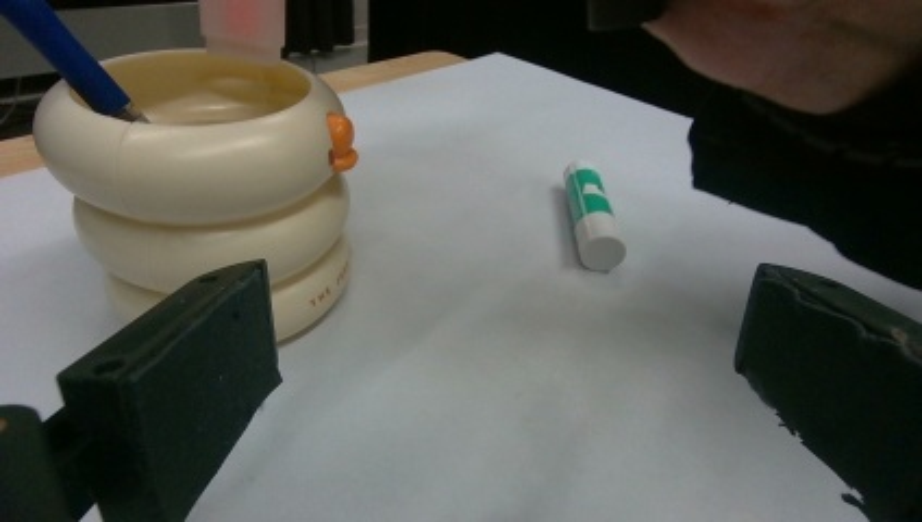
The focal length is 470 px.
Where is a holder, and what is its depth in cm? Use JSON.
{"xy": [205, 185], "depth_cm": 14.5}
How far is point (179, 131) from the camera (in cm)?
14.2
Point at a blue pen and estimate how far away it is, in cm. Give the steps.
Pixel: (66, 51)
Edges: (54, 66), (79, 41)
Apparent size = sqrt((79 - 54)^2 + (66 - 41)^2) = 35 px
Real size: about 1.1 cm
Distance from the camera = focal length * real size / apparent size = 470 * 1.1 / 35 = 14.8 cm
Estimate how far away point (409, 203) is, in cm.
31.0
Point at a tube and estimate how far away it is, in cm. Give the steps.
Pixel: (592, 216)
Edges: (572, 224), (611, 211)
Apparent size = sqrt((611 - 572)^2 + (224 - 211)^2) = 41 px
Real size: about 2.4 cm
Distance from the camera = focal length * real size / apparent size = 470 * 2.4 / 41 = 27.5 cm
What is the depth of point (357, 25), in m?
2.546
